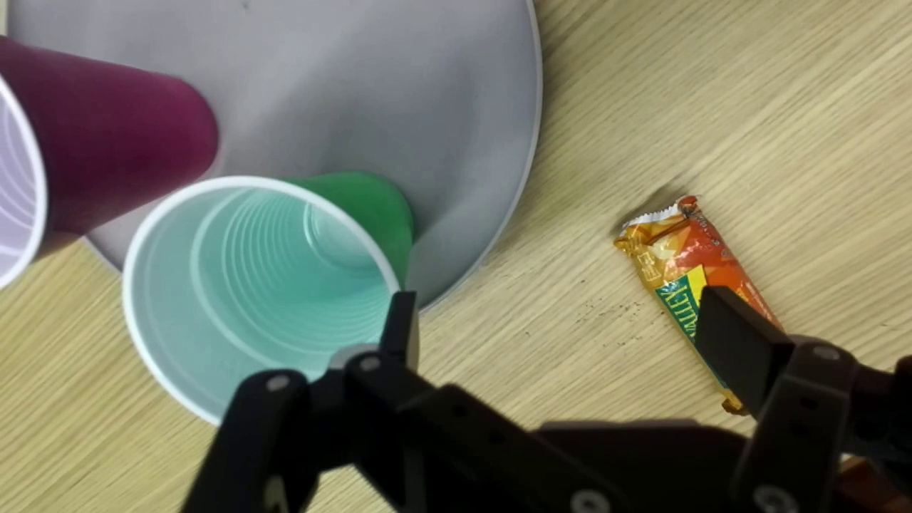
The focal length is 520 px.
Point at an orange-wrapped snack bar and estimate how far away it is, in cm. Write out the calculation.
Location: (719, 256)
Edge pixels: (661, 301), (732, 254)
Span in pixels = √((732 − 661)² + (301 − 254)²) = 85 px
Physical span ≈ 4.0 cm
Depth = focal length × physical span ÷ span in pixels = 520 × 4.0 ÷ 85 = 24.5 cm
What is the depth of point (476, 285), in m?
0.29
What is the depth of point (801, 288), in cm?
27.0
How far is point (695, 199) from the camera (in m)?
0.26
